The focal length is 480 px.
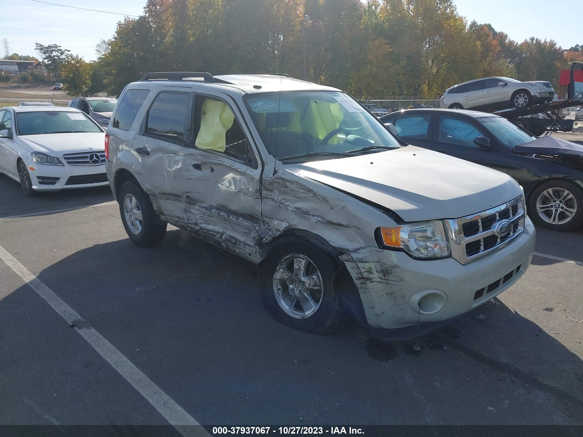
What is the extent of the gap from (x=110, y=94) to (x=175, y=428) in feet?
127

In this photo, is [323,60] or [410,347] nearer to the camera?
[410,347]

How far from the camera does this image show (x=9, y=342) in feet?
12.5

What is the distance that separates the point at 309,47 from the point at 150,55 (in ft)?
40.3

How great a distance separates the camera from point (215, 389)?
3.18 meters

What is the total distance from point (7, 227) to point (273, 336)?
523cm

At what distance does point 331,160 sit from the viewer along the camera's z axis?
3.99 m

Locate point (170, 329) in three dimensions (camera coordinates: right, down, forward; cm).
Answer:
(-102, 93, 400)

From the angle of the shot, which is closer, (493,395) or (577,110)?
(493,395)

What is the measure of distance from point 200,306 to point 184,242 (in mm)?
1992

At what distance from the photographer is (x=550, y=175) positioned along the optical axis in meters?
6.80

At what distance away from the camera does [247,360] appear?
3.52 m

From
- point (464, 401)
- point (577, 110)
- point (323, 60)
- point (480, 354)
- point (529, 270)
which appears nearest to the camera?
point (464, 401)

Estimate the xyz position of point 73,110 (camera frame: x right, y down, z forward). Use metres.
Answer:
(-4.92, -2.43, 10.79)

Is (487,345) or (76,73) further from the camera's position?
(76,73)

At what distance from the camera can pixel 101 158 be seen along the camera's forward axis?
9242 mm

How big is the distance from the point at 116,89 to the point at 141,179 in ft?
107

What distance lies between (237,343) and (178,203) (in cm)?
182

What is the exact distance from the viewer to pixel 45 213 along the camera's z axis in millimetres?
7953

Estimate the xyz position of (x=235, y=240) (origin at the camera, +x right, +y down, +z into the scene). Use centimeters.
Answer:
(-51, 20, 435)

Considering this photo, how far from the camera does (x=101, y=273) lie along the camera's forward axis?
527 centimetres

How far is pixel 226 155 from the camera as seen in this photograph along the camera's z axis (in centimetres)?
430

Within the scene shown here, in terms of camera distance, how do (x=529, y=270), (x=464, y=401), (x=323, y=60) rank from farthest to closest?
(x=323, y=60) → (x=529, y=270) → (x=464, y=401)
